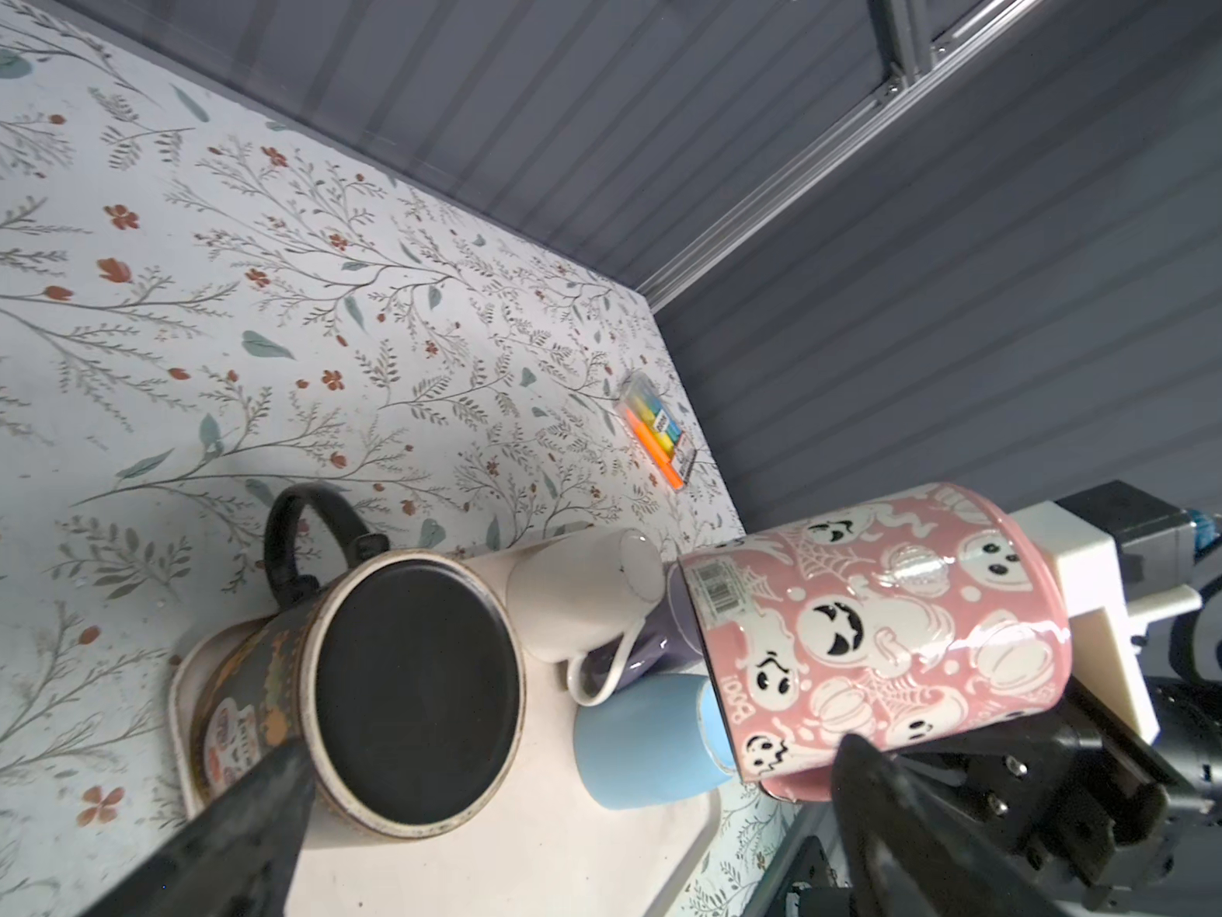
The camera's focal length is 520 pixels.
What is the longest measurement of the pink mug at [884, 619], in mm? 113 millimetres
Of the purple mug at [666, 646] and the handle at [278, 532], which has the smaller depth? The handle
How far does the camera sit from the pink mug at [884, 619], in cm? 17.7 centimetres
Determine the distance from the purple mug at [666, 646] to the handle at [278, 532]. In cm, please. 27.8 centimetres
